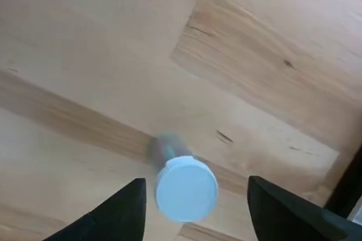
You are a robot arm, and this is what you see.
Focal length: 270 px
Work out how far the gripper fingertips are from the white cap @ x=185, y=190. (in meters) Something like 0.008 m.
